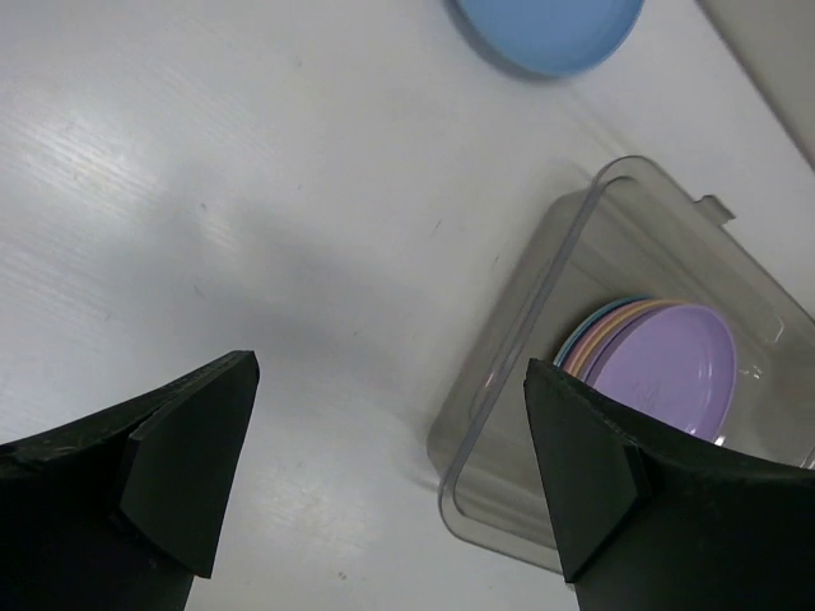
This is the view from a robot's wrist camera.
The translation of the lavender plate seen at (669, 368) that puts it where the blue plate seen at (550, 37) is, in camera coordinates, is 13 centimeters to the left, 28 centimeters up and 7 centimeters back.
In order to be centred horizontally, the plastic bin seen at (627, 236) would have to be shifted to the left.
